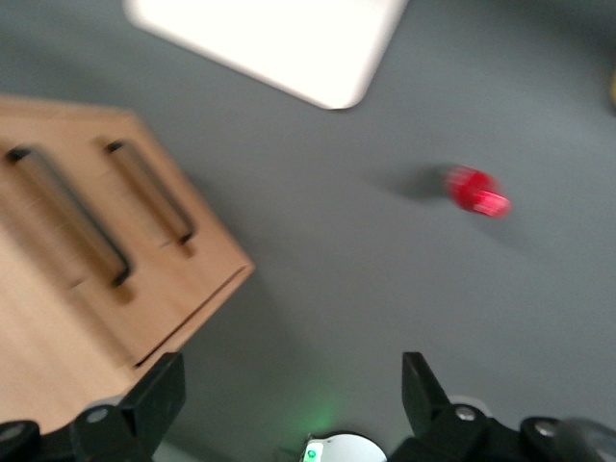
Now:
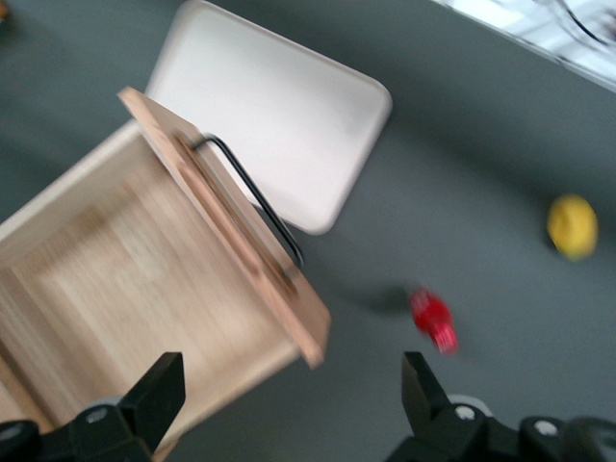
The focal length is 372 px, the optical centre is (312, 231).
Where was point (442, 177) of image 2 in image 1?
[488, 36]
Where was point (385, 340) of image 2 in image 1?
[417, 229]
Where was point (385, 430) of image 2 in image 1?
[415, 322]
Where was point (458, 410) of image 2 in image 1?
on the gripper
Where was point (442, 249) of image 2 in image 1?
[484, 125]
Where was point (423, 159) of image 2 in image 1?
[466, 14]
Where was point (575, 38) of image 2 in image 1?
out of view
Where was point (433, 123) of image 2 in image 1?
out of view
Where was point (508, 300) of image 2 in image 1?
[558, 181]
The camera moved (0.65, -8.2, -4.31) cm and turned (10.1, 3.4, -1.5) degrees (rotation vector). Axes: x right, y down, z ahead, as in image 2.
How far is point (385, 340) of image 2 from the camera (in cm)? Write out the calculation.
In image 1: (417, 229)
Lens distortion: small
Without the rotation = (417, 229) rotated by (-10.1, -3.4, 1.5) degrees = (394, 297)
Disparity in y = 297 - 340 = -43 px
Pixels from centre = 297 - 231 = 66 px
Depth = (focal length * move down - pixels from centre * move ahead) / disparity = (372 * (-8.2) - 66 * (-4.31)) / (-43) = (-3050.4 - (-284.46)) / (-43) = -2765.94 / (-43) = 64.3 cm
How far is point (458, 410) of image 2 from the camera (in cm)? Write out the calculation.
In image 1: it moves with the camera, so can't triangulate
Estimated depth ≈ 9.5 cm
